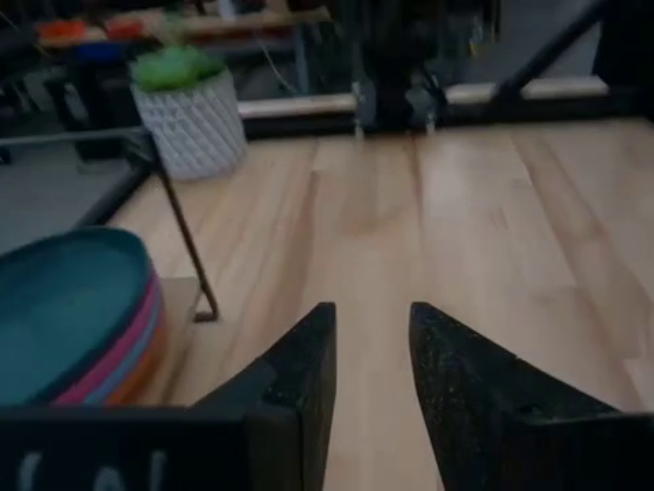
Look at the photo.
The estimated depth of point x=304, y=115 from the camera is 757 millimeters.
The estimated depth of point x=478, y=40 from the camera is 3194 millimeters.
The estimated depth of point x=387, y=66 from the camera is 647 millimeters.
